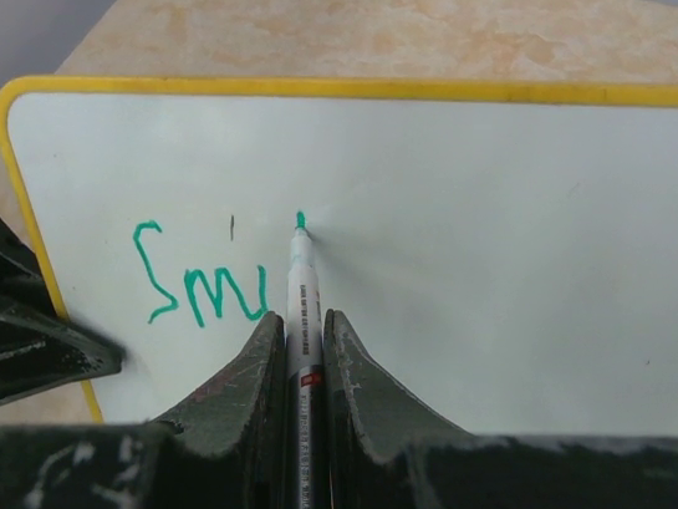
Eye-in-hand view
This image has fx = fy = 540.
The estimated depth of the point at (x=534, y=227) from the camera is 17.9 centimetres.
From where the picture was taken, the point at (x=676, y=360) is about 18.9 centimetres away.
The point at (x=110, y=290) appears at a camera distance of 24.3 centimetres.
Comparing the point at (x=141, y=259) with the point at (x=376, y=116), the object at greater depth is the point at (x=141, y=259).
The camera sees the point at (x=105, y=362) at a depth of 25.2 centimetres.
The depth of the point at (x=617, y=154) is 16.2 centimetres.
